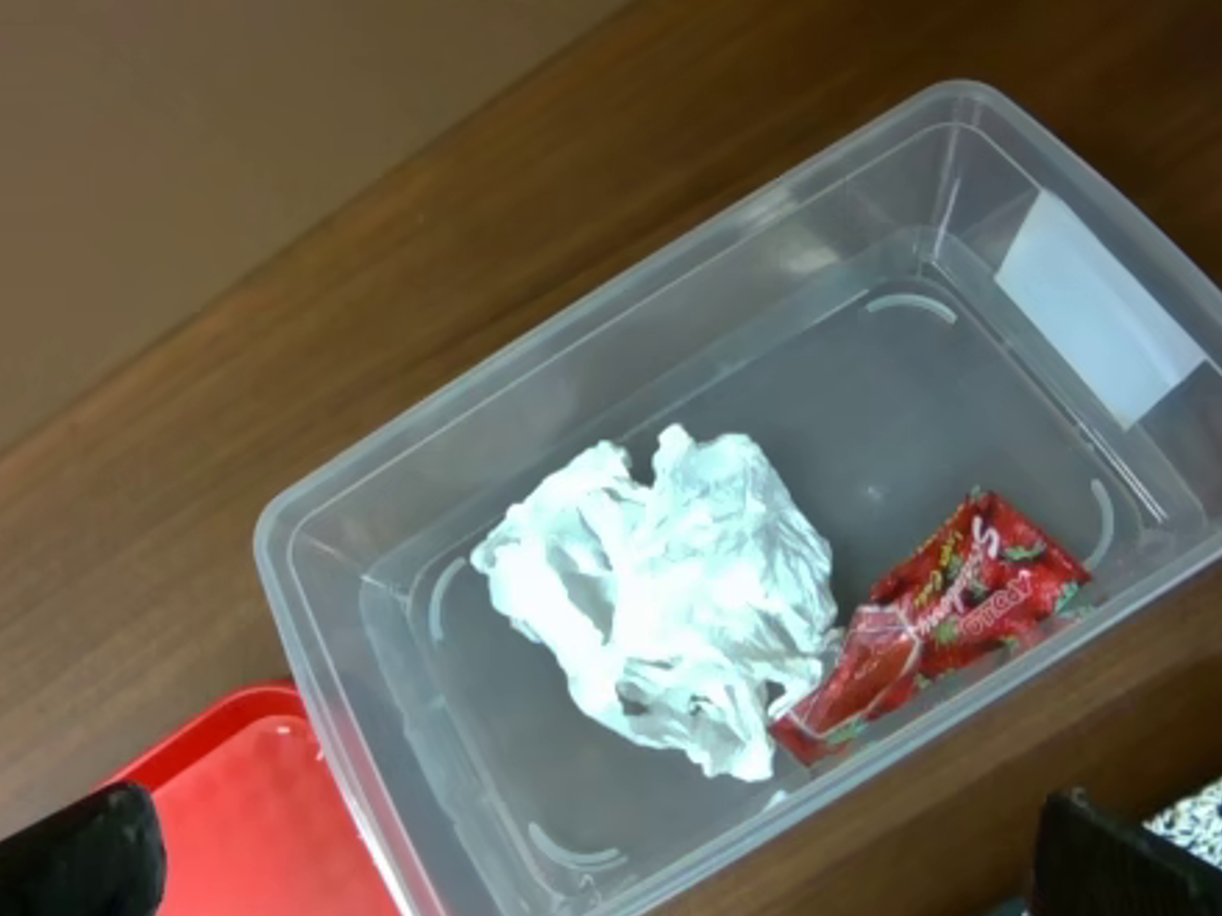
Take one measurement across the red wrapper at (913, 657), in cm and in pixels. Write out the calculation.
Real size: about 13.2 cm
Endpoints: (806, 761), (1043, 533)
Size in the image = sqrt((1043 - 806)^2 + (761 - 533)^2) = 329 px
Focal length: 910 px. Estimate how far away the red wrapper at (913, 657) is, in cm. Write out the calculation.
Depth = focal length * real size / size in the image = 910 * 13.2 / 329 = 36.5 cm
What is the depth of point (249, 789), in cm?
40.7
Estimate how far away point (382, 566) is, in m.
0.409
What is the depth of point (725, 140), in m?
0.461
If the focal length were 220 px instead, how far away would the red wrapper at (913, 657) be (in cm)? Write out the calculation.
Depth = focal length * real size / size in the image = 220 * 13.2 / 329 = 8.8 cm
